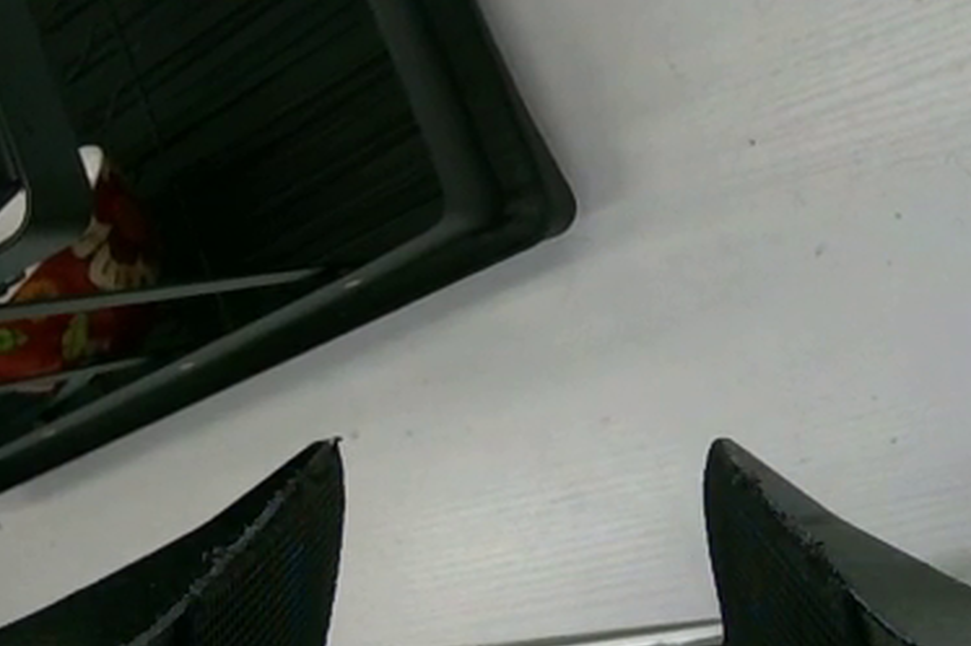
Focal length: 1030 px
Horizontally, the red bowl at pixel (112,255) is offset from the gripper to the left.
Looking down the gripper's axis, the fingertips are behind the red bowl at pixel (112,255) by 21 centimetres.
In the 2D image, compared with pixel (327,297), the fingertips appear lower.
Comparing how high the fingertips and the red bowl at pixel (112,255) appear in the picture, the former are lower.
